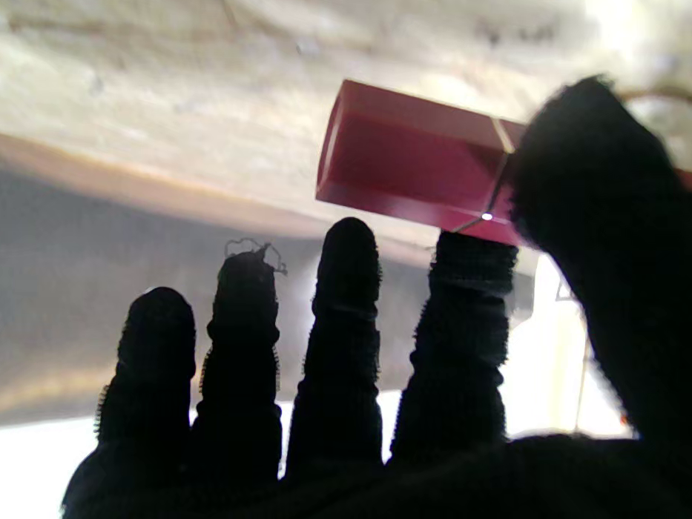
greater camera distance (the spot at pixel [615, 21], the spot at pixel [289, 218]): the spot at pixel [289, 218]
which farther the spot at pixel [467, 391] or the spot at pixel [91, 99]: the spot at pixel [91, 99]
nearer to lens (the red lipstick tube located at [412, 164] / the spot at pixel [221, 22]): the red lipstick tube located at [412, 164]
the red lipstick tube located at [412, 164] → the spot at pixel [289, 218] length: 38.5 cm
